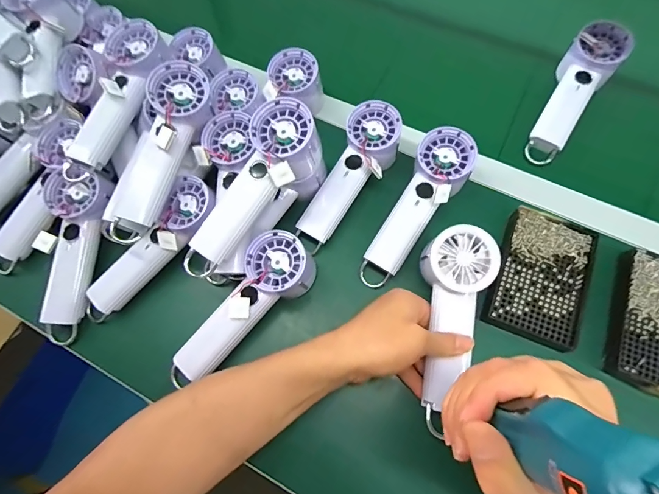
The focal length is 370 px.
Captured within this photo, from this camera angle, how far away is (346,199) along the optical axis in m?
0.44

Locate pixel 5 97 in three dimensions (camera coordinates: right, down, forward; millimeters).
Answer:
(-390, -180, 450)

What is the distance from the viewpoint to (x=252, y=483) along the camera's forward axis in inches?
20.80

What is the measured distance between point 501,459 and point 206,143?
382 mm

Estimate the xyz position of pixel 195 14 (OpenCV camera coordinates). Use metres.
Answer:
(-0.398, -0.694, 1.114)

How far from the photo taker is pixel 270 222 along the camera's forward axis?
427 millimetres

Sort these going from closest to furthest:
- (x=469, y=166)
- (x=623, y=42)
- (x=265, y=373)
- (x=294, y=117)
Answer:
(x=265, y=373) < (x=294, y=117) < (x=469, y=166) < (x=623, y=42)

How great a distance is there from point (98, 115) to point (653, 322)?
2.095ft

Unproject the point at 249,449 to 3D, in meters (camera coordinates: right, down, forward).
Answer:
(-0.071, 0.181, 0.334)

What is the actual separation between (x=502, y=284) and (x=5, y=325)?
2.349ft

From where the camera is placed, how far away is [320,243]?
1.420 ft

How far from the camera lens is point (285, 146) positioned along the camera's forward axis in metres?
0.37

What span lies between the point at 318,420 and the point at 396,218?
0.23m

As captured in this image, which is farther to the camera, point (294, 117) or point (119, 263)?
point (119, 263)

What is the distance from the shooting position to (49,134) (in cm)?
44.4

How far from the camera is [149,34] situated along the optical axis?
0.44 metres

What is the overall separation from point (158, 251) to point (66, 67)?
0.833 ft

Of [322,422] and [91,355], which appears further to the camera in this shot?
[91,355]

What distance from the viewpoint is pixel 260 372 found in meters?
0.32

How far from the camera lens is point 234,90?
467mm

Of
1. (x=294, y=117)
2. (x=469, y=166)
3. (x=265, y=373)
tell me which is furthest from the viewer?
(x=469, y=166)

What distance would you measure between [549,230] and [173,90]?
441 millimetres

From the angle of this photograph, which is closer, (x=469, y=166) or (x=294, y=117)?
(x=294, y=117)
